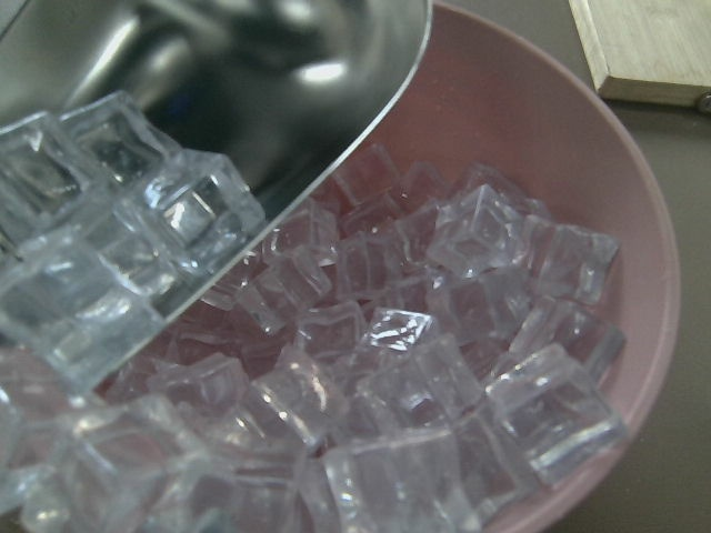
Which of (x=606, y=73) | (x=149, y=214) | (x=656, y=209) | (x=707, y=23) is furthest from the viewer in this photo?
(x=707, y=23)

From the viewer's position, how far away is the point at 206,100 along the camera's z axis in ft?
0.50

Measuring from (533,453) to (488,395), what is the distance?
0.058 feet

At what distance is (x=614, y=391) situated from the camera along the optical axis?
0.14m

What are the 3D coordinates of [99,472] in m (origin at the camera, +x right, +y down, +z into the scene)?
(-0.056, 0.044, 0.112)

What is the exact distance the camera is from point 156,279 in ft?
0.45

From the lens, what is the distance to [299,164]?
15.2 centimetres

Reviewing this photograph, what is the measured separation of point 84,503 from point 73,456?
11 millimetres

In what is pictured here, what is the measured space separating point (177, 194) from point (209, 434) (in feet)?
0.21

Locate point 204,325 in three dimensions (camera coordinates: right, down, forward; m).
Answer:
(-0.060, 0.022, 0.204)

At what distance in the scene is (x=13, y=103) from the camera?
5.58 inches

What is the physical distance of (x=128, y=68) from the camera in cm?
15.0

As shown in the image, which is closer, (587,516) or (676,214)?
(587,516)

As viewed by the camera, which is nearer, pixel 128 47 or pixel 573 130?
pixel 128 47

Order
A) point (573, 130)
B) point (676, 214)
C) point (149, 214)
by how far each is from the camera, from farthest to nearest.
point (676, 214) → point (573, 130) → point (149, 214)

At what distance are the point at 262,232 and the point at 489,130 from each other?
112 mm

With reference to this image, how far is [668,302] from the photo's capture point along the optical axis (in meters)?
0.15

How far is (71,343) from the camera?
0.13 meters

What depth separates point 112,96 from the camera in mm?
146

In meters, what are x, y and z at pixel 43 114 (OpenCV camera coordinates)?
(-0.084, -0.042, 0.138)

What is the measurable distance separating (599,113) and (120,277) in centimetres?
15.9

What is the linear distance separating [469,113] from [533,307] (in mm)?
87

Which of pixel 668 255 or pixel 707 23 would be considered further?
pixel 707 23
